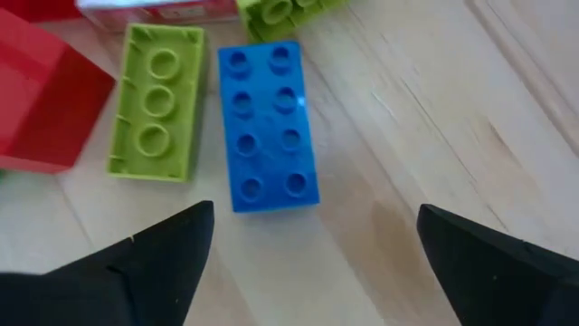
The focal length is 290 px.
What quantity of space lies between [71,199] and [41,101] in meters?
0.043

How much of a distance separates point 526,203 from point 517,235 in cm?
1.4

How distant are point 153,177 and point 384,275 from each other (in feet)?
0.327

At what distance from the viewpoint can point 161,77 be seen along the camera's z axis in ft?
0.387

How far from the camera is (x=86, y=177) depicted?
0.409 ft

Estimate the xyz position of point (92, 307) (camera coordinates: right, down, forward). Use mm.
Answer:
(-34, 25, 51)

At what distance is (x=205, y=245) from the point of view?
0.098 metres

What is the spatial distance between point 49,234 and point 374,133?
0.143 m

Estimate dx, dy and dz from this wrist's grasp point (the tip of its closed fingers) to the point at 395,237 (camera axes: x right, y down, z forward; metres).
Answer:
(0.033, 0.012, 0.013)

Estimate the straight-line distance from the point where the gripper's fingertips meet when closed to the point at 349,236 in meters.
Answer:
0.023

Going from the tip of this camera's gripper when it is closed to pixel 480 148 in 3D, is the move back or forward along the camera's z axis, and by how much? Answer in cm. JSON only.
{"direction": "forward", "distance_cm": 1.9}

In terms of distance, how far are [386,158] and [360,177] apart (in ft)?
0.047

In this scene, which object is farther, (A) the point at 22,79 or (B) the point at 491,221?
(B) the point at 491,221

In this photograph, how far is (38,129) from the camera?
0.339 ft

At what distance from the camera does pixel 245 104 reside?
11.0 centimetres

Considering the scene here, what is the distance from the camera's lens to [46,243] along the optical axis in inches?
4.75

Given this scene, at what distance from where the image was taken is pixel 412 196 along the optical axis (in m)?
0.125

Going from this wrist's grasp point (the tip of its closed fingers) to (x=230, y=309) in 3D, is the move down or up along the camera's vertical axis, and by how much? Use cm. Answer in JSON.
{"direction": "down", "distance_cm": 4.0}

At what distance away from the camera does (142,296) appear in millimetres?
64

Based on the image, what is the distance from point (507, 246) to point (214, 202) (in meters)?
0.100

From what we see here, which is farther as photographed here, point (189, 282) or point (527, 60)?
point (527, 60)

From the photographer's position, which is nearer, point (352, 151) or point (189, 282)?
point (189, 282)

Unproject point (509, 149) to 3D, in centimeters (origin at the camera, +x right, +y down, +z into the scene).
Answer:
(9.6, -0.6, 12.8)

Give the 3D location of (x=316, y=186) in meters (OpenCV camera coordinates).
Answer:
(0.009, 0.008, 0.106)

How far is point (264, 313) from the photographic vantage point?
118 mm
